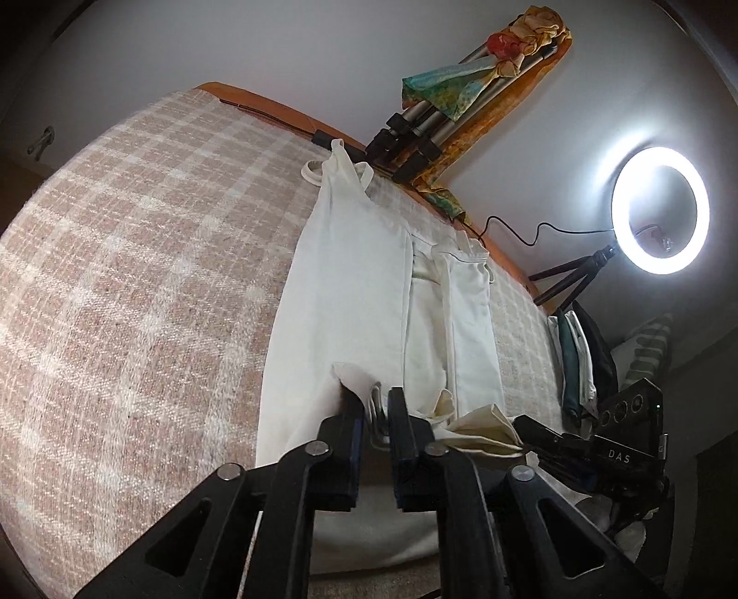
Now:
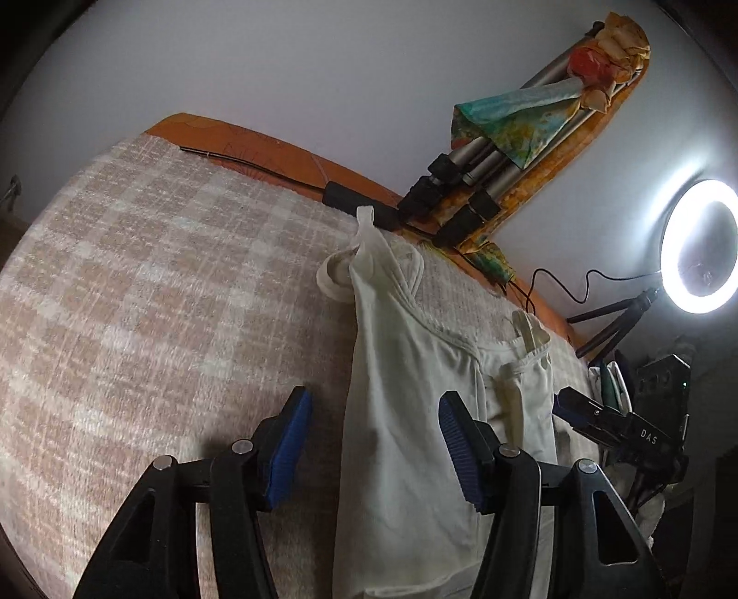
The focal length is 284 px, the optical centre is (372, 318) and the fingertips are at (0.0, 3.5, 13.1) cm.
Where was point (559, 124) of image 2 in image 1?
[479, 88]
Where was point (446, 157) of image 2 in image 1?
[400, 115]
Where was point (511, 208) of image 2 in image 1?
[453, 154]
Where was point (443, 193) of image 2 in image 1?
[398, 141]
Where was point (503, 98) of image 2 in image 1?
[434, 72]
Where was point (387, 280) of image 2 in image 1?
[345, 176]
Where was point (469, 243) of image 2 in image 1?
[423, 183]
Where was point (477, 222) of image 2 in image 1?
[424, 163]
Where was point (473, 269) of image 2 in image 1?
[425, 203]
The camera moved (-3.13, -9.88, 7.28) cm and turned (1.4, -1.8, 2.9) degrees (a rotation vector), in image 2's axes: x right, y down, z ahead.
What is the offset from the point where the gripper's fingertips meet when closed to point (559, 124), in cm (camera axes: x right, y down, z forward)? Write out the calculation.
Match in image 1: (479, 88)
Lens distortion: too large to triangulate
Depth by eye ≈ 13.8 cm
Right of the camera ≈ 13.9 cm
Down from the camera ≈ -14.4 cm
From the fingertips = (right, down, depth) − fingertips = (13.9, -14.4, 13.8) − (0.0, 3.5, 13.1) = (13.9, -17.9, 0.7) cm
If I closed now, would that point be between the fingertips? no
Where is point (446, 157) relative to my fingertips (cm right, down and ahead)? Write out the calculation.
Match in image 1: (400, 115)
Lens distortion: too large to triangulate
Depth by eye ≈ 19.2 cm
Right of the camera ≈ 5.8 cm
Down from the camera ≈ -12.7 cm
From the fingertips = (right, down, depth) − fingertips = (5.8, -12.7, 19.2) − (0.0, 3.5, 13.1) = (5.8, -16.2, 6.1) cm
If I closed now, would that point be between the fingertips? no
